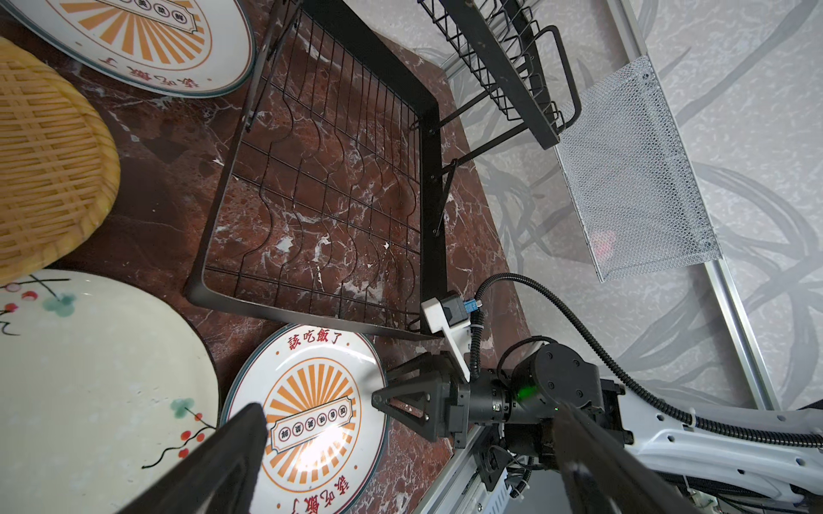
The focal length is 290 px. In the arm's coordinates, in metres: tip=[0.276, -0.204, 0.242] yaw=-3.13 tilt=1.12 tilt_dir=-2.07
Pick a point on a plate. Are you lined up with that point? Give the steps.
Plate: at (109, 379)
Going straight down, the gripper lands at: (214, 411)
Gap right in the image ≈ -0.066 m
Gap up in the image ≈ 0.021 m
Image right, in the arm's axes = (cos(yaw), sin(yaw)) = (cos(-3.13), sin(-3.13)) = (-1.000, -0.012)
Image up, in the arm's axes = (-sin(yaw), cos(yaw)) = (0.012, -1.000)
Move = gap right * image right + gap up * image up = -0.066 * (-1.000, -0.012) + 0.021 * (0.012, -1.000) = (0.066, -0.020) m
Target = tip + move = (0.276, -0.204) + (0.066, -0.020) = (0.342, -0.224) m
Length of the move = sqrt(0.066^2 + (-0.020)^2) = 0.069 m
Lined up (within 0.02 m)? 0.069 >= 0.02, so no
